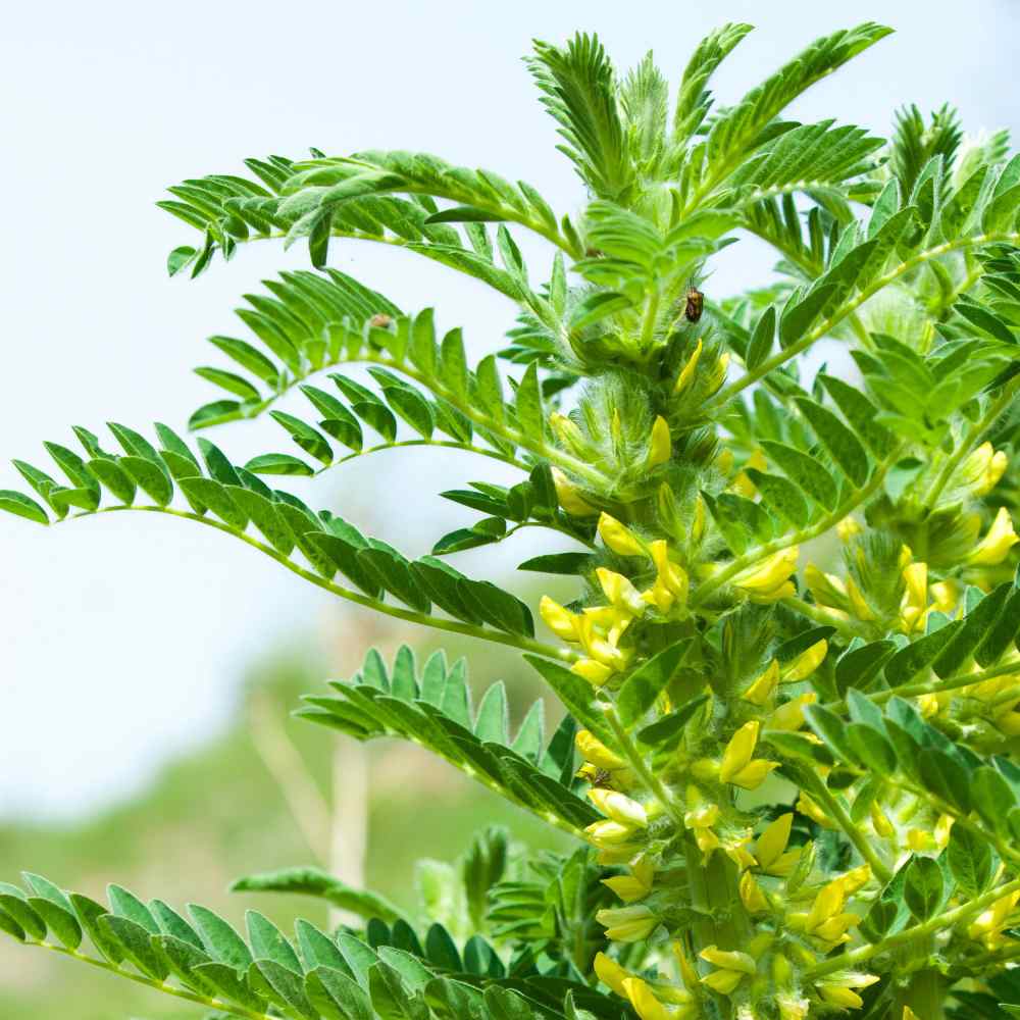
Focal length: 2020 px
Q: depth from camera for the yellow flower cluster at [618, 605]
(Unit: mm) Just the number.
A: 641
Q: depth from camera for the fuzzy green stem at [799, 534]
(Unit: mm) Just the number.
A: 632
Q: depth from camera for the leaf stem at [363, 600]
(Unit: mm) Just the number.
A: 676
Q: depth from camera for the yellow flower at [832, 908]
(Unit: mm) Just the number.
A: 636
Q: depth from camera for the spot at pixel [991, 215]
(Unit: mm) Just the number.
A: 656
